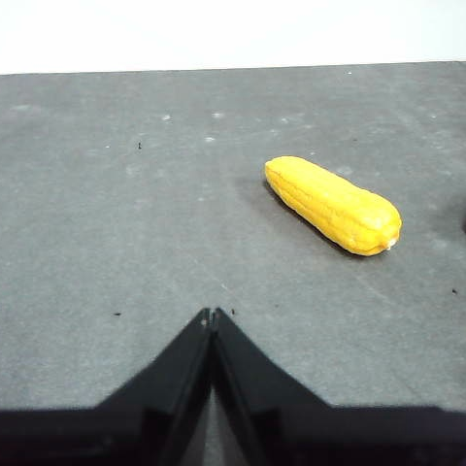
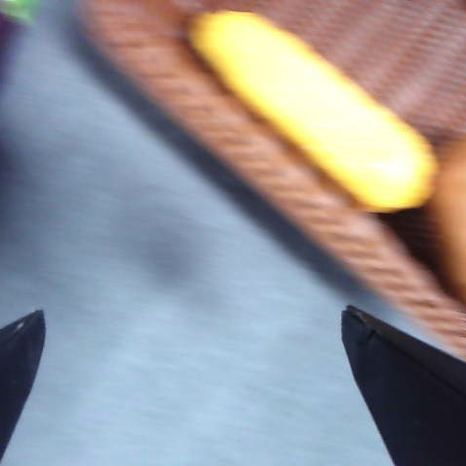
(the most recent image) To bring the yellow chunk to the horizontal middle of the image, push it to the left.
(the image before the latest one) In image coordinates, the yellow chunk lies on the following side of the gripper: right.
